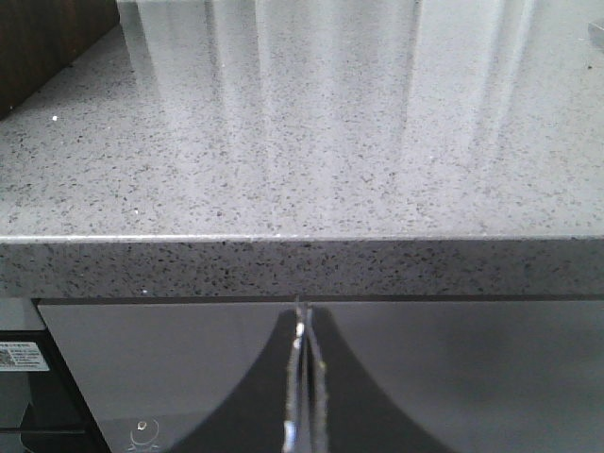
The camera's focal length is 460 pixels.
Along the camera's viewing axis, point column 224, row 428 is 67 mm out.
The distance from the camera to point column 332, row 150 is 275 mm.
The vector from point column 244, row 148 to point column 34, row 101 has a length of 173 mm.
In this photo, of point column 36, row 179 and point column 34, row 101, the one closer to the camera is point column 36, row 179.
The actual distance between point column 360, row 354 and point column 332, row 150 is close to 118 mm.
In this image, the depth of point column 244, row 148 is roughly 279 mm.
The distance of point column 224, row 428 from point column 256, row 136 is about 239 mm.
